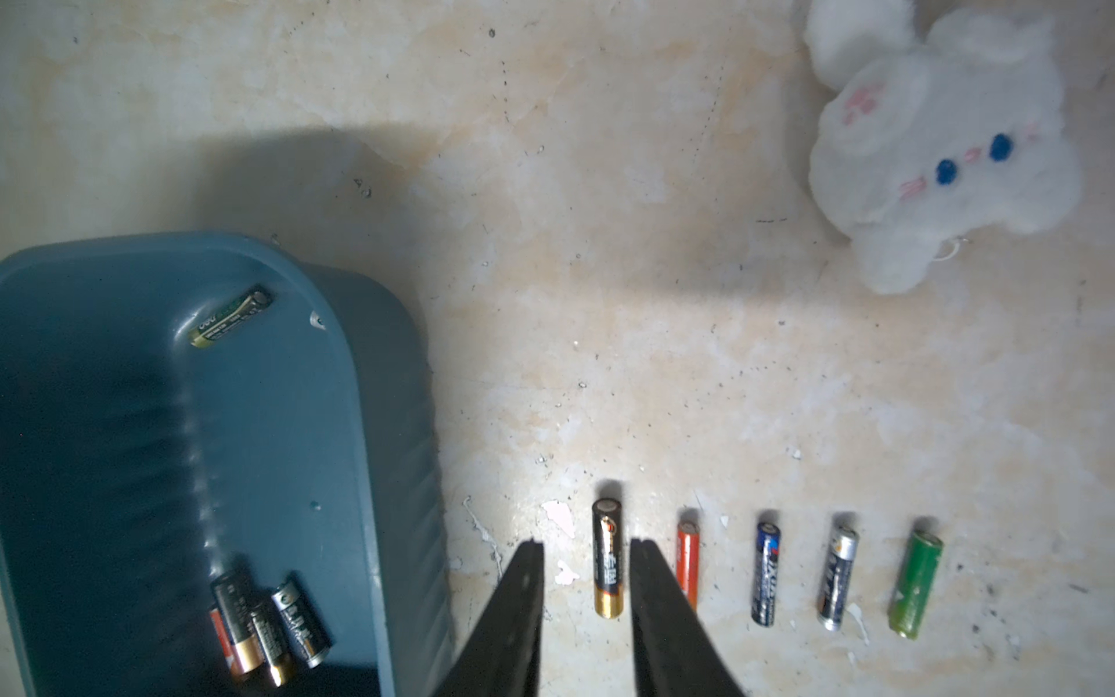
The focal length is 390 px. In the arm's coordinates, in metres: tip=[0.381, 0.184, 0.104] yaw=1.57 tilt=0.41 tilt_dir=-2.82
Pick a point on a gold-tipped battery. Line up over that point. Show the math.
Gold-tipped battery: at (606, 559)
Where the gripper would land: (604, 442)
Error right in the image ~ 0.001 m
Error up in the image ~ -0.046 m
Image right, in the arm's axes = (cos(yaw), sin(yaw)) = (cos(1.57), sin(1.57)) = (0.001, 1.000)
Image up, in the arm's axes = (-sin(yaw), cos(yaw)) = (-1.000, 0.001)
Move = error right * image right + error up * image up = 0.001 * (0.001, 1.000) + (-0.046) * (-1.000, 0.001) = (0.046, 0.001) m
Target = tip + move = (0.381, 0.184) + (0.046, 0.001) = (0.427, 0.185) m
Distance to move = sqrt(0.046**2 + 0.001**2) = 0.046 m
Lined up to begin with (within 0.02 m)? 0.046 >= 0.02, so no
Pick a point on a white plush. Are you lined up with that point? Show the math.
White plush: at (941, 137)
Where the gripper would land: (604, 442)
Error right in the image ~ 0.104 m
Error up in the image ~ 0.109 m
Image right, in the arm's axes = (cos(yaw), sin(yaw)) = (cos(1.57), sin(1.57)) = (0.001, 1.000)
Image up, in the arm's axes = (-sin(yaw), cos(yaw)) = (-1.000, 0.001)
Move = error right * image right + error up * image up = 0.104 * (0.001, 1.000) + 0.109 * (-1.000, 0.001) = (-0.109, 0.104) m
Target = tip + move = (0.381, 0.184) + (-0.109, 0.104) = (0.272, 0.288) m
Distance to move = sqrt((-0.109)**2 + 0.104**2) = 0.151 m
Lined up (within 0.02 m)? 0.151 >= 0.02, so no
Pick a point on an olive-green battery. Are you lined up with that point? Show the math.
Olive-green battery: at (232, 315)
Where the gripper would land: (604, 442)
Error right in the image ~ -0.180 m
Error up in the image ~ 0.055 m
Image right, in the arm's axes = (cos(yaw), sin(yaw)) = (cos(1.57), sin(1.57)) = (0.001, 1.000)
Image up, in the arm's axes = (-sin(yaw), cos(yaw)) = (-1.000, 0.001)
Move = error right * image right + error up * image up = -0.180 * (0.001, 1.000) + 0.055 * (-1.000, 0.001) = (-0.055, -0.180) m
Target = tip + move = (0.381, 0.184) + (-0.055, -0.180) = (0.326, 0.004) m
Distance to move = sqrt((-0.055)**2 + (-0.180)**2) = 0.188 m
Lined up (within 0.02 m)? 0.188 >= 0.02, so no
